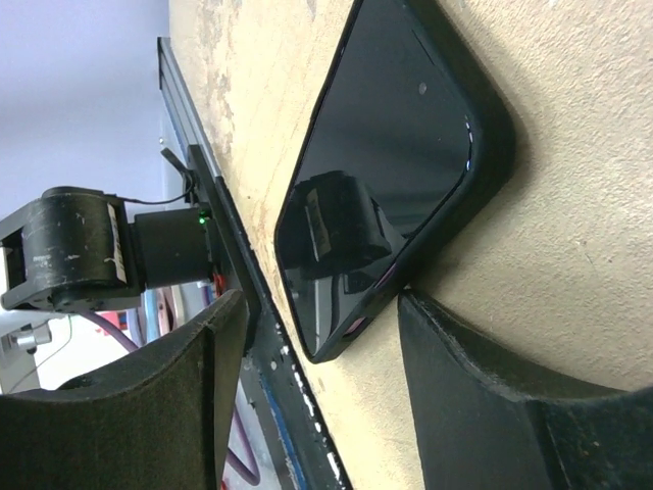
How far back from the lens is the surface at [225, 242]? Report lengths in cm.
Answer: 34.0 centimetres
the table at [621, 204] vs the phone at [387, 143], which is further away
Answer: the phone
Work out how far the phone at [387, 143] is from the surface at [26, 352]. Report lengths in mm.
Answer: 1208 millimetres
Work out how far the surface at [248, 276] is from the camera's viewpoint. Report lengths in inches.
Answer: 12.7 inches
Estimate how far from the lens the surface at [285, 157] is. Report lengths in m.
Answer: 0.237 metres
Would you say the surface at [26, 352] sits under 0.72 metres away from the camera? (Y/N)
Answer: N
